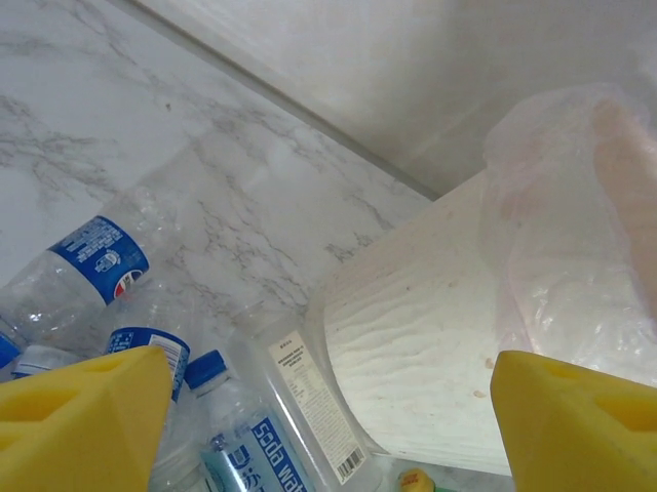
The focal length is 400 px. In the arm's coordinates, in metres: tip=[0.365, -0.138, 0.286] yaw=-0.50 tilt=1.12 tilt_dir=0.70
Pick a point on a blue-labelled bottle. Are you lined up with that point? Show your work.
Blue-labelled bottle: pixel (249, 455)
Going straight down, the gripper lands at: (110, 421)
Error right in the image ~ 0.088 m
Error up in the image ~ -0.021 m
Image right, in the arm's axes = (cos(yaw), sin(yaw)) = (cos(-0.50), sin(-0.50)) = (0.878, -0.479)
Image up, in the arm's axes = (-sin(yaw), cos(yaw)) = (0.479, 0.878)
Move = error right * image right + error up * image up = 0.088 * (0.878, -0.479) + (-0.021) * (0.479, 0.878) = (0.067, -0.061) m
Goal = tip + move = (0.365, -0.138) + (0.067, -0.061) = (0.432, -0.199) m
Length of the move = sqrt(0.067**2 + (-0.061)**2) = 0.091 m
Lined up (within 0.02 m)? 0.091 >= 0.02, so no
